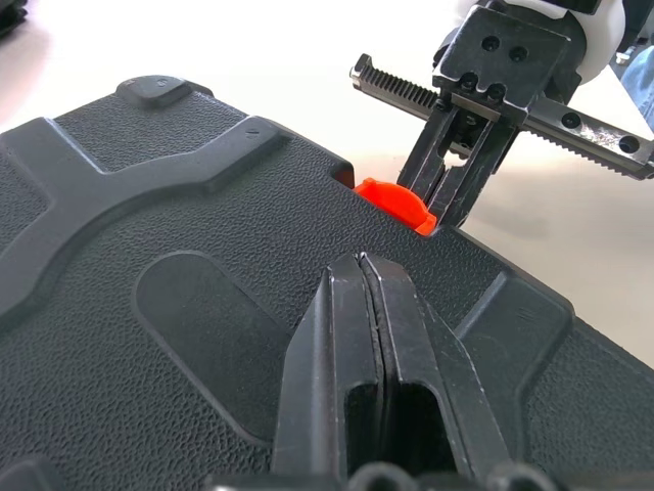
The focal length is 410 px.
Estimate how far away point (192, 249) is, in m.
0.113
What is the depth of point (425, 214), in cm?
12.9
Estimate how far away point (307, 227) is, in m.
0.121
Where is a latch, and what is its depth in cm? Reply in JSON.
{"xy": [393, 199], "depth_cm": 13.2}
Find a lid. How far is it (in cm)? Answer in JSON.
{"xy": [154, 205], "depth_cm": 12.3}
